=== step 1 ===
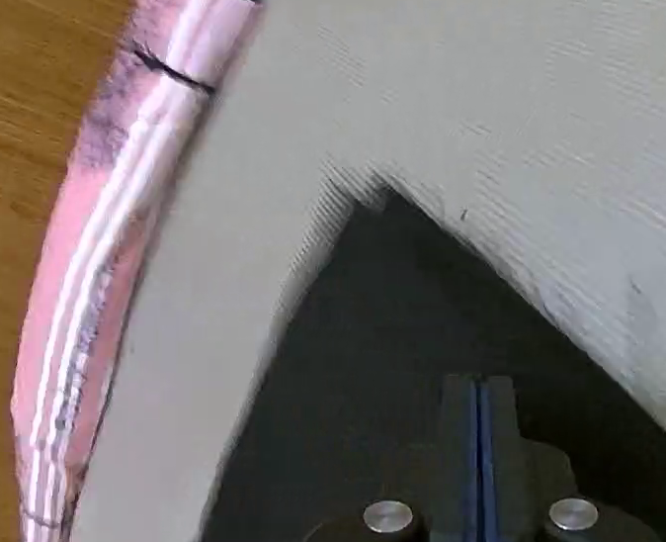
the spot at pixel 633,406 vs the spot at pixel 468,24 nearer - the spot at pixel 633,406
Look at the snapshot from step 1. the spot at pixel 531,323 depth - 17.4 centimeters
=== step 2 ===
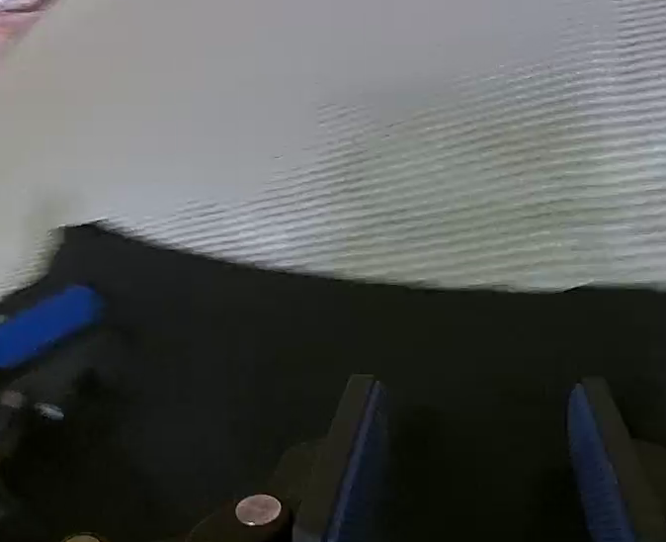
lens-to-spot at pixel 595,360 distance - 13.3 centimeters
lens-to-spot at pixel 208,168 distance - 25.9 centimeters
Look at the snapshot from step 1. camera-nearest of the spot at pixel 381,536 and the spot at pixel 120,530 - the spot at pixel 381,536
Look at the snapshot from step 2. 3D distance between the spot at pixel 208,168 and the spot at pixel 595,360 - 18.3 centimeters
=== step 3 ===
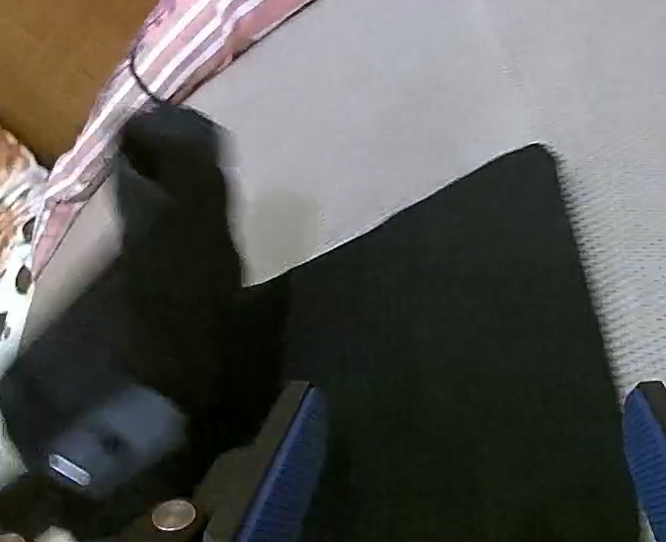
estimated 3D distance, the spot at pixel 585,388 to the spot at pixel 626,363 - 1.6 centimeters
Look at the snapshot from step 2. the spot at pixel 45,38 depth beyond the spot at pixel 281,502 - 42.4 centimeters
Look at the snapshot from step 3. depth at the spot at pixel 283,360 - 30.5 centimeters
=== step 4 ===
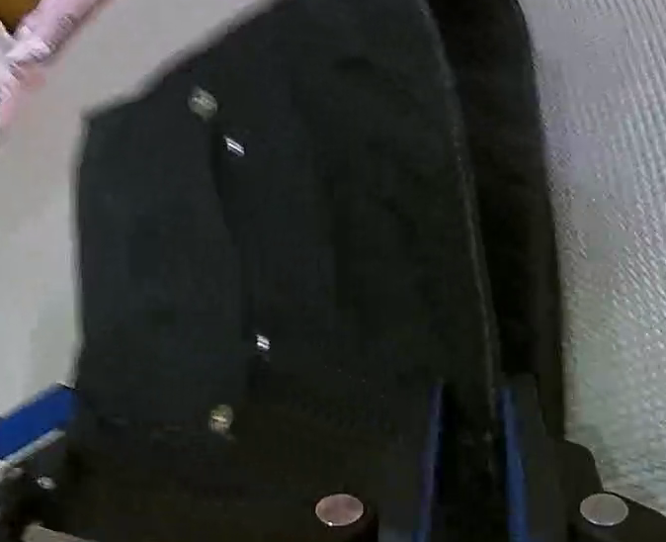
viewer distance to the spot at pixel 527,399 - 11.1 centimeters
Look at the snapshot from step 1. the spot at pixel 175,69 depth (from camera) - 50.1 centimeters
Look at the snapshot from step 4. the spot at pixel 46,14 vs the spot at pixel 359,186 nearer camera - the spot at pixel 359,186
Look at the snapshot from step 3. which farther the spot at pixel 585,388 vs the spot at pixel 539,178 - the spot at pixel 539,178
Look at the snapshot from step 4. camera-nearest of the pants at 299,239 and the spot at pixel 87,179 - the pants at 299,239
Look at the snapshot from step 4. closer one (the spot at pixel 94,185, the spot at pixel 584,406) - the spot at pixel 584,406
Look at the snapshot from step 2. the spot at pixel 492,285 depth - 16.1 centimeters
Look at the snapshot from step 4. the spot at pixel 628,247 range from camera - 14.6 centimeters
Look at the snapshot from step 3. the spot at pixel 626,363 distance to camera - 18.2 centimeters
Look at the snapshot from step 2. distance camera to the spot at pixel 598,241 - 14.6 centimeters
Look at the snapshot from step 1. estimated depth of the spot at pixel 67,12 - 58.4 centimeters
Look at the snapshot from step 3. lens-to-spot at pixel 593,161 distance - 22.4 centimeters
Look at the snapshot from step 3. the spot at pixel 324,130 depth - 38.6 centimeters
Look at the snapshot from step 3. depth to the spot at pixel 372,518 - 22.7 centimeters
